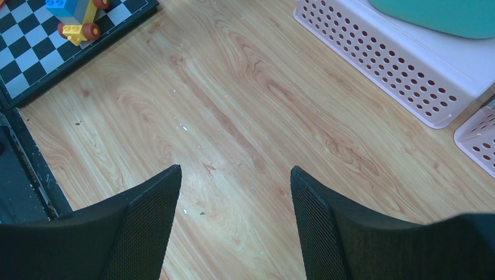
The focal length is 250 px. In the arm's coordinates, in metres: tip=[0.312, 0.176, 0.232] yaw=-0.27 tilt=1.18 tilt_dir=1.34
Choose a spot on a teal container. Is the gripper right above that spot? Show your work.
Teal container: at (461, 17)
Spot straight below the gripper: (254, 199)
Offset right in the image ≈ 0.230 m
Offset up in the image ≈ 0.180 m
Image right, in the arm's axes = (cos(yaw), sin(yaw)) = (cos(-0.27), sin(-0.27)) = (0.964, -0.267)
Image up, in the arm's axes = (-sin(yaw), cos(yaw)) = (0.267, 0.964)
Move = offset right · image right + offset up · image up = 0.230 · (0.964, -0.267) + 0.180 · (0.267, 0.964) = (0.270, 0.112) m
Goal = tip + move = (0.312, 0.176) + (0.270, 0.112) = (0.582, 0.288) m
Distance to move = √(0.270² + 0.112²) = 0.292 m
Lined up (within 0.02 m)? 0.292 ≥ 0.02, so no
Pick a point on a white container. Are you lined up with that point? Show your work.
White container: at (430, 66)
Spot straight below the gripper: (254, 199)
Offset right in the image ≈ 0.212 m
Offset up in the image ≈ 0.144 m
Image right, in the arm's axes = (cos(yaw), sin(yaw)) = (cos(-0.27), sin(-0.27)) = (0.964, -0.267)
Image up, in the arm's axes = (-sin(yaw), cos(yaw)) = (0.267, 0.964)
Move = offset right · image right + offset up · image up = 0.212 · (0.964, -0.267) + 0.144 · (0.267, 0.964) = (0.243, 0.082) m
Goal = tip + move = (0.312, 0.176) + (0.243, 0.082) = (0.555, 0.258) m
Distance to move = √(0.243² + 0.082²) = 0.256 m
Lined up (within 0.02 m)? 0.256 ≥ 0.02, so no
